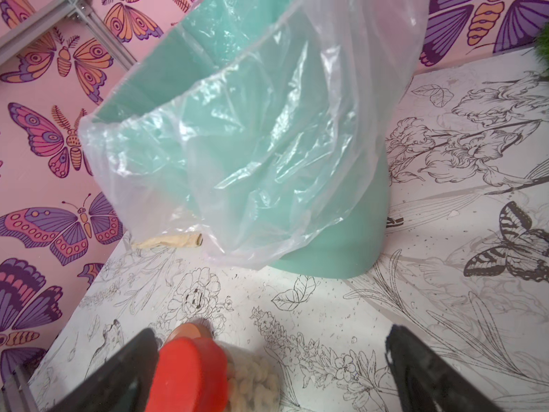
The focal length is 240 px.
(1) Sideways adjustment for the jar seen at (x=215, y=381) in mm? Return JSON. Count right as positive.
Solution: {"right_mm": -44}
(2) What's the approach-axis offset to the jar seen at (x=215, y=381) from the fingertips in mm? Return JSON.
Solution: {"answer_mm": 44}
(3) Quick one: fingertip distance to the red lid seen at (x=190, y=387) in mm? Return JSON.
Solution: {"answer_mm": 122}
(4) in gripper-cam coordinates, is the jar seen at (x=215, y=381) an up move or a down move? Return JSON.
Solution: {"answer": "down"}
